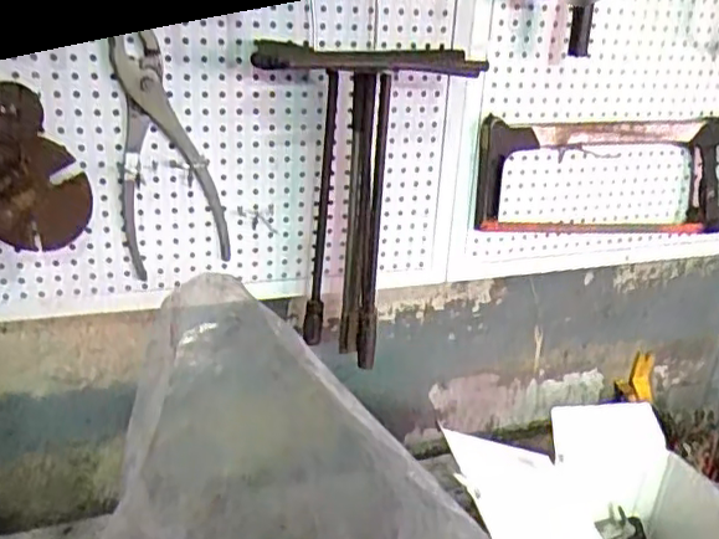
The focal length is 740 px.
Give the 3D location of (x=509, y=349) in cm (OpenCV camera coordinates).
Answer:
(20.5, 10.9, 100.4)

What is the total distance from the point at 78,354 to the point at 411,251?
381 mm

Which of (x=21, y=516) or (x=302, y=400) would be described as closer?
(x=302, y=400)

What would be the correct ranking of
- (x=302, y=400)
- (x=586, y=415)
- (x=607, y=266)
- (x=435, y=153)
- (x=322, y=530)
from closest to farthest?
1. (x=302, y=400)
2. (x=322, y=530)
3. (x=586, y=415)
4. (x=435, y=153)
5. (x=607, y=266)

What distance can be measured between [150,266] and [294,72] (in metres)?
0.25

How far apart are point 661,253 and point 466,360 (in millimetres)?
295

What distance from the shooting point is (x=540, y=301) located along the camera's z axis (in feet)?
3.16

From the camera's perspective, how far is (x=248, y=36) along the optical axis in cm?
67.1

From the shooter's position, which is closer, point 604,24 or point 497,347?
point 604,24

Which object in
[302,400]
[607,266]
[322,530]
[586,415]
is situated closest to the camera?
[302,400]

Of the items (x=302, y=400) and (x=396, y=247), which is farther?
(x=396, y=247)

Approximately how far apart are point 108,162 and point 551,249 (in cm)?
52.1

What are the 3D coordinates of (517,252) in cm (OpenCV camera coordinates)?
(18.9, -2.0, 88.5)

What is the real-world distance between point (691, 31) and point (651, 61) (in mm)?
60

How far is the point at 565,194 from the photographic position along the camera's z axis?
87.0cm

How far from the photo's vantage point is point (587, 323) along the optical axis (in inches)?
40.35

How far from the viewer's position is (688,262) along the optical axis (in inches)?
40.83

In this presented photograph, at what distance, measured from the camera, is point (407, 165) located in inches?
31.31

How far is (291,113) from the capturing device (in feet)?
2.37

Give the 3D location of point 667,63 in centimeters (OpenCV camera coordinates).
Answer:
(35.7, -23.8, 85.3)

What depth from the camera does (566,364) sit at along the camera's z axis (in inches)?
41.45

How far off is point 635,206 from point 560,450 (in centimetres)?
35.0

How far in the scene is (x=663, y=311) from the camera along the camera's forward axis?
1.06m
